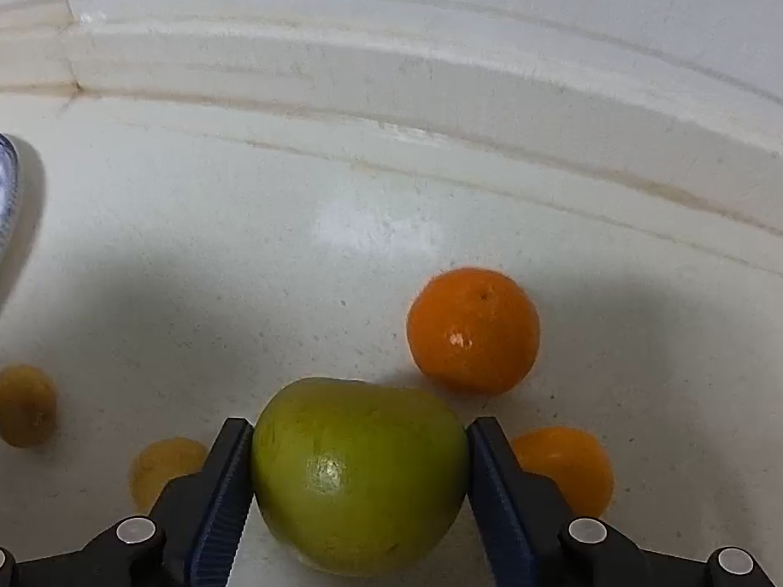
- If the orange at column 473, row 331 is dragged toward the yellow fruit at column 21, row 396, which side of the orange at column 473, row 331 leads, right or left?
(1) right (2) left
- 2
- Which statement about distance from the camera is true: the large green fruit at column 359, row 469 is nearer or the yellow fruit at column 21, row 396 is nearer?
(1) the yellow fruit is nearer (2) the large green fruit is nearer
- 2
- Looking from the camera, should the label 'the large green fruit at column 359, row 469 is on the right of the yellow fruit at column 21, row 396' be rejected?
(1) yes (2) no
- 2
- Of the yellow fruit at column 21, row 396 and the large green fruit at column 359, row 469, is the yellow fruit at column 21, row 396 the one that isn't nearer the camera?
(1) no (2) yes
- 2
